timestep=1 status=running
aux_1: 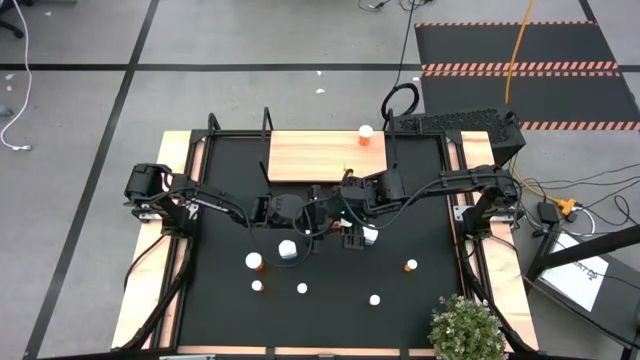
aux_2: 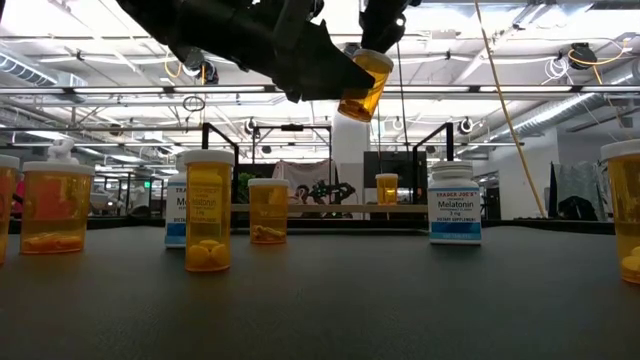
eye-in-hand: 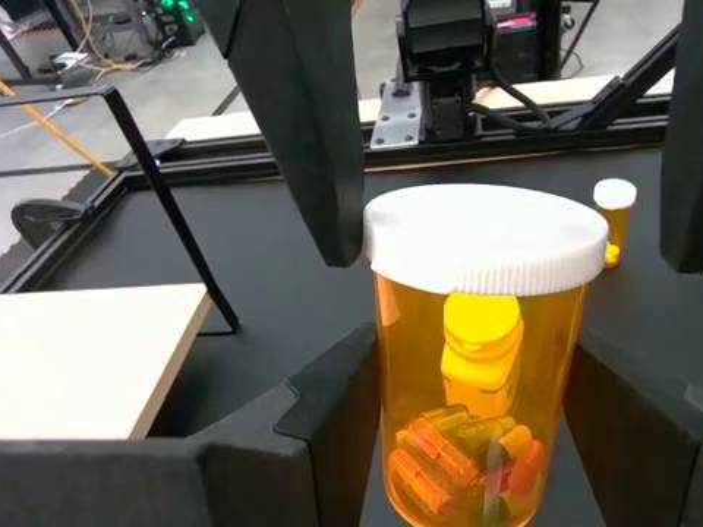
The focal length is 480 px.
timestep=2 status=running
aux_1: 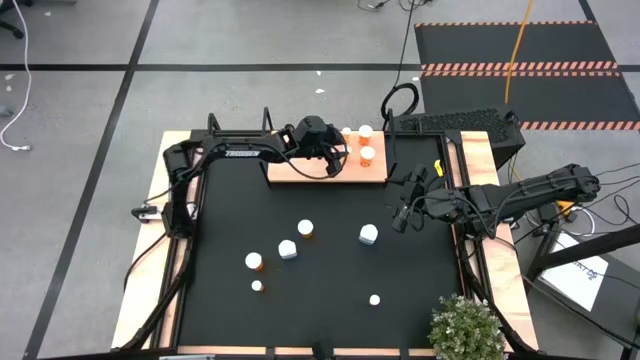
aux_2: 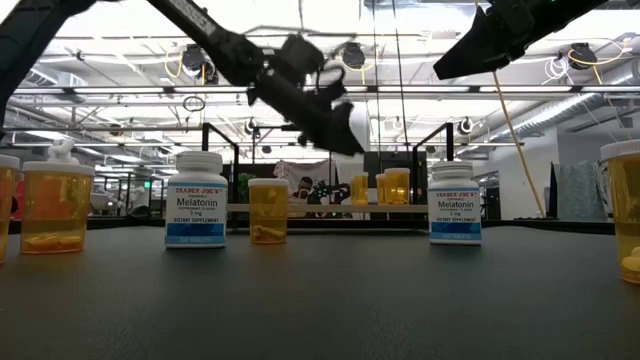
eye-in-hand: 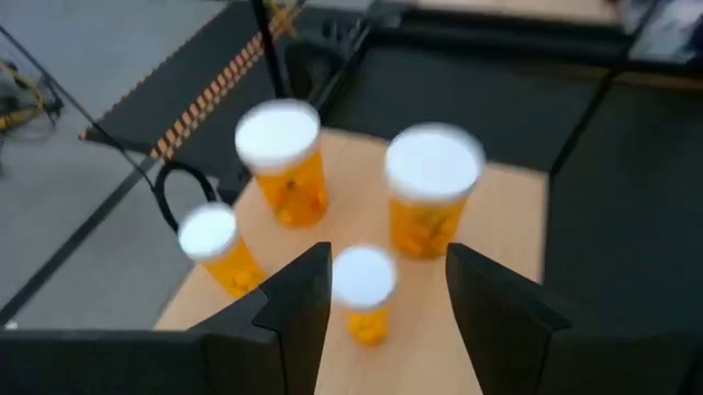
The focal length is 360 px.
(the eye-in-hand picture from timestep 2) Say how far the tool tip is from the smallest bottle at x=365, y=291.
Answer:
35 mm
